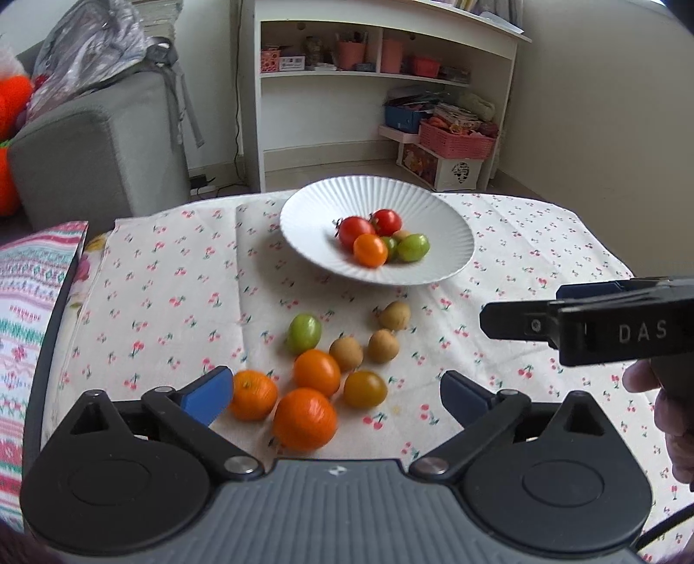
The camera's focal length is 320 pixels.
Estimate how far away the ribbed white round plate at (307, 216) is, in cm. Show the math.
Real size ~ 20.8 cm
Edge pixels: (280, 214), (473, 246)
Size in the image = sqrt((473 - 280)**2 + (246 - 214)**2) = 196 px
Depth = focal length * real size / size in the image = 320 * 20.8 / 196 = 34.0 cm
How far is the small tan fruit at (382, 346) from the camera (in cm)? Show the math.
Real size ~ 2.7 cm
Edge pixels: (370, 359), (394, 335)
Size in the image = sqrt((394 - 370)**2 + (359 - 335)**2) = 34 px
Depth = focal length * real size / size in the image = 320 * 2.7 / 34 = 25.4 cm
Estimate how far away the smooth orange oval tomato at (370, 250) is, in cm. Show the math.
Real size ~ 3.4 cm
Edge pixels: (353, 247), (387, 253)
Size in the image = sqrt((387 - 353)**2 + (253 - 247)**2) = 35 px
Depth = focal length * real size / size in the image = 320 * 3.4 / 35 = 31.1 cm
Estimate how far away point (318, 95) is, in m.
1.152
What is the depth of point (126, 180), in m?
0.352
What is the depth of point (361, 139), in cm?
137.3
